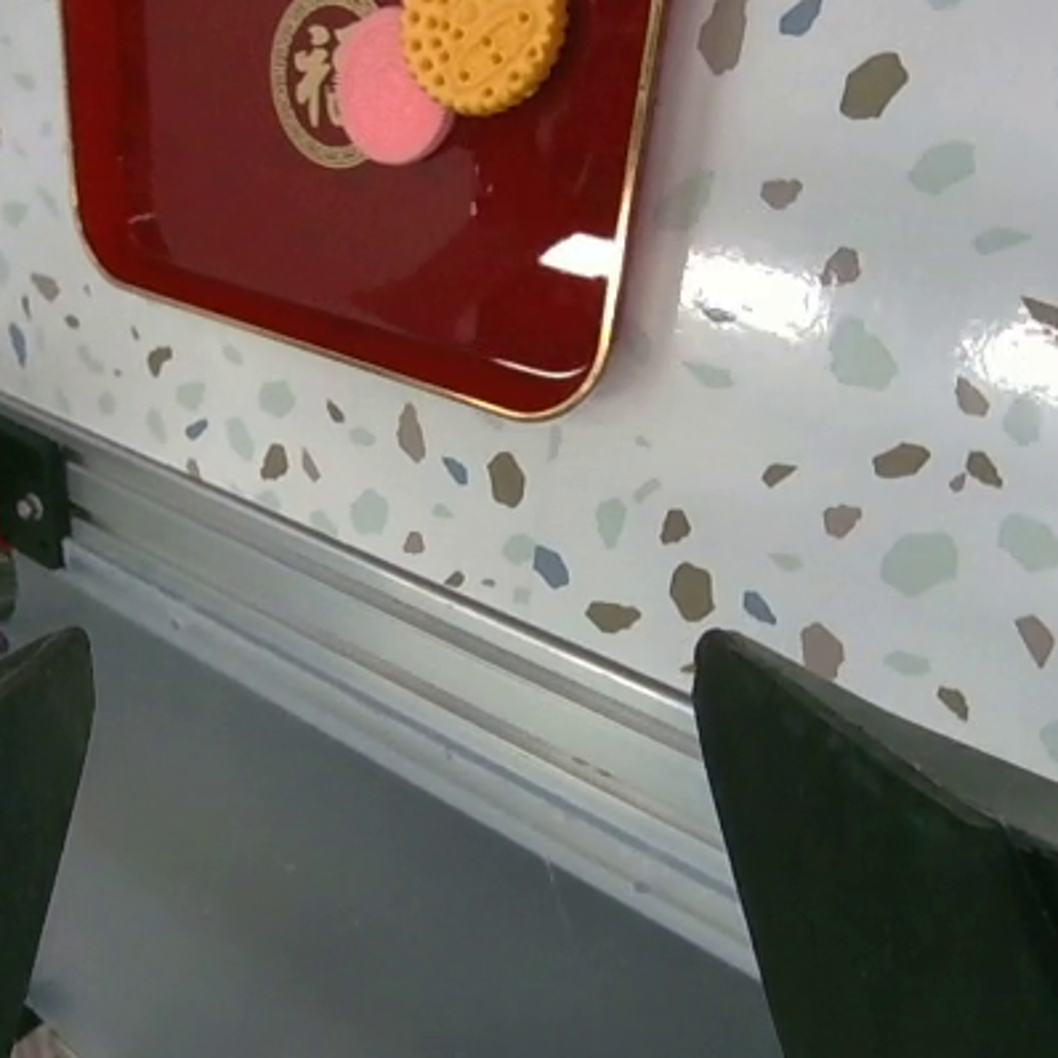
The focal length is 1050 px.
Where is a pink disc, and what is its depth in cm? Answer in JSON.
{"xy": [389, 112], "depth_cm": 31.5}
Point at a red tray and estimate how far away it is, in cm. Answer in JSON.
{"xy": [461, 272], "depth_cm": 32.8}
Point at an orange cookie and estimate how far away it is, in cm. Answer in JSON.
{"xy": [482, 3], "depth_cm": 27.7}
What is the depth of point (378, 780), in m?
0.43
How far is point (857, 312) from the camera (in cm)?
25.9
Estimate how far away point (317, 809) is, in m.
0.47
